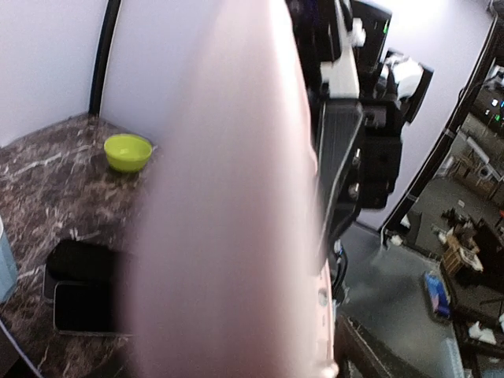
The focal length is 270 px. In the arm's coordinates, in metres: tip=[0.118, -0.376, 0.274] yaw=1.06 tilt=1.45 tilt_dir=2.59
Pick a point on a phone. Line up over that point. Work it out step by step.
Phone: pixel (84, 309)
Spot straight below the gripper: below the image
Gap right in the image ≈ -0.139 m
Gap up in the image ≈ 0.113 m
Image right, in the arm's axes = (cos(yaw), sin(yaw)) = (cos(1.06), sin(1.06)) = (0.489, 0.872)
Image up, in the arm's axes = (-sin(yaw), cos(yaw)) = (-0.872, 0.489)
Move = gap right · image right + gap up · image up = -0.139 · (0.489, 0.872) + 0.113 · (-0.872, 0.489) = (-0.167, -0.066) m
New position = tip + move = (0.118, -0.376) + (-0.167, -0.066) = (-0.049, -0.442) m
Length of the move = √((-0.167)² + (-0.066)²) = 0.180 m
Already lined up (within 0.02 m)? 0.180 ≥ 0.02, so no
